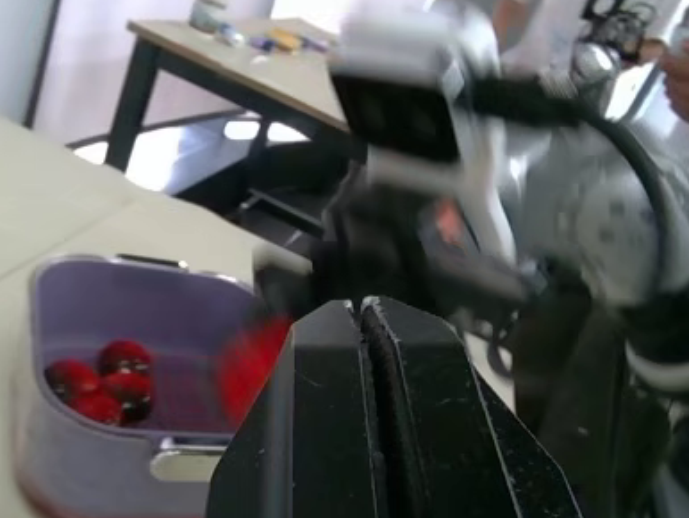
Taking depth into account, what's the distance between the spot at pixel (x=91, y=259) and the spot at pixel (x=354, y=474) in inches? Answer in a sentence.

In the real scene, the spot at pixel (x=91, y=259) and the spot at pixel (x=354, y=474) are separated by 14.4 inches, point to point.

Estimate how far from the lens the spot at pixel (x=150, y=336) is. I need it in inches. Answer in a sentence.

The distance between the lens and the spot at pixel (x=150, y=336) is 17.0 inches.

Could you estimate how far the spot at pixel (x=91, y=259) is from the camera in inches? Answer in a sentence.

Looking through the camera, the spot at pixel (x=91, y=259) is about 15.5 inches away.

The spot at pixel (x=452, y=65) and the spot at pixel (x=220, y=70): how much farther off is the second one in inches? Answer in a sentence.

The spot at pixel (x=220, y=70) sits deeper in the scene than the spot at pixel (x=452, y=65), by 41.8 inches.

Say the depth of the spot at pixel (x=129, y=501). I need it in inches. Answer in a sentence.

From where the picture was taken, the spot at pixel (x=129, y=501) is about 12.2 inches away.

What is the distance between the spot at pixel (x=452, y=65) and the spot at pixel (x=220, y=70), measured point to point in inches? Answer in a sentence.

The straight-line distance between the spot at pixel (x=452, y=65) and the spot at pixel (x=220, y=70) is 44.5 inches.

